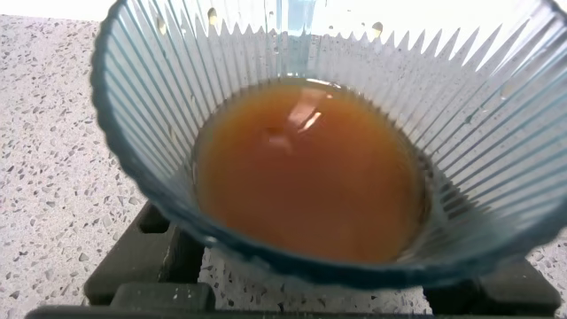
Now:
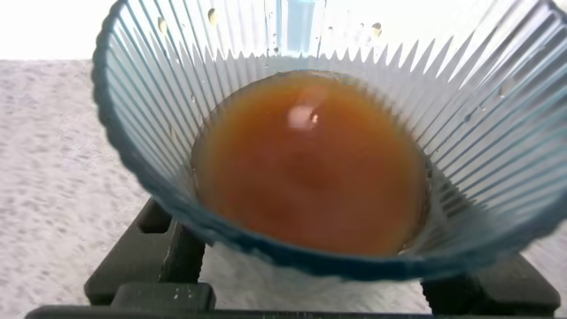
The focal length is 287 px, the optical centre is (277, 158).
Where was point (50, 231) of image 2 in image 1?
[40, 204]
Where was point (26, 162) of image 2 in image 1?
[17, 123]
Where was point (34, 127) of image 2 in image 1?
[31, 86]
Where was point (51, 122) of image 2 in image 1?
[53, 83]
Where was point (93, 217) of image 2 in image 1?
[94, 191]
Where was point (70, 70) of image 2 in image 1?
[80, 31]
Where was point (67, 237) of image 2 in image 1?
[60, 213]
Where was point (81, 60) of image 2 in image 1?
[93, 21]
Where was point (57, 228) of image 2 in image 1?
[48, 201]
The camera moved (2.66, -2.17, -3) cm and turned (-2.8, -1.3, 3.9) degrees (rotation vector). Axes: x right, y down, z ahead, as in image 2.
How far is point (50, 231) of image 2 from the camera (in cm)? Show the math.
Same point in image 1: (40, 204)
Lens distortion: small
With the camera's turn undone = (40, 204) rotated by (2.8, 1.3, -3.9) degrees = (56, 204)
Disparity in y = 204 - 231 = -27 px
Pixels from centre = 204 - 158 = 46 px
Depth = (focal length · move down - pixels from centre · move ahead) / disparity = (287 · (-2.17) - 46 · (-3)) / (-27) = (-622.79 - (-138)) / (-27) = -484.79 / (-27) = 18.0 cm
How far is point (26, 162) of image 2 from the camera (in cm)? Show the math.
Same point in image 1: (17, 123)
Lens distortion: small
With the camera's turn undone = (17, 123) rotated by (2.8, 1.3, -3.9) degrees = (25, 127)
Disparity in y = 127 - 162 = -35 px
Pixels from centre = 127 - 158 = -31 px
Depth = (focal length · move down - pixels from centre · move ahead) / disparity = (287 · (-2.17) - (-31) · (-3)) / (-35) = (-622.79 - 93) / (-35) = -715.79 / (-35) = 20.5 cm
